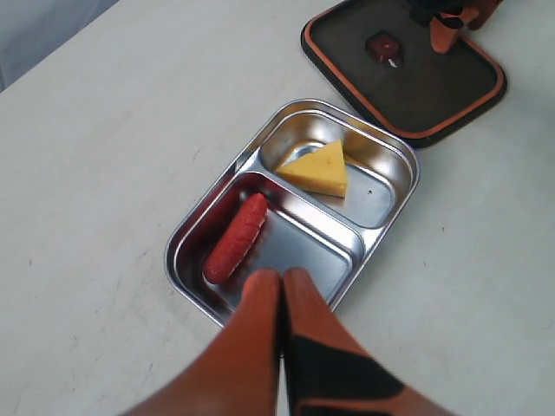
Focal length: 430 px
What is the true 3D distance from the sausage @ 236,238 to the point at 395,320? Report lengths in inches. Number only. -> 6.2
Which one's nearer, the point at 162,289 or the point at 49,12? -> point at 162,289
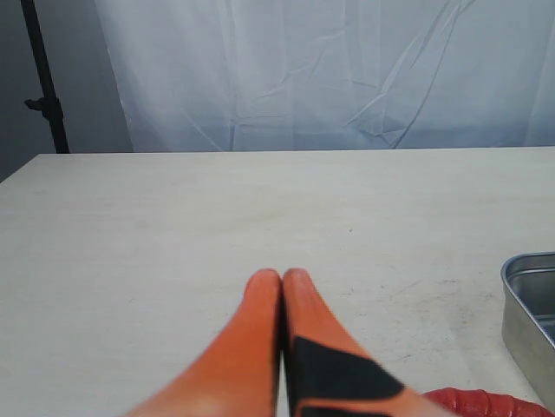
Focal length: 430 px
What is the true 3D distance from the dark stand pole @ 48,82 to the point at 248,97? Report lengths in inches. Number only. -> 12.7
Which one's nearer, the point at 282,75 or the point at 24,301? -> point at 24,301
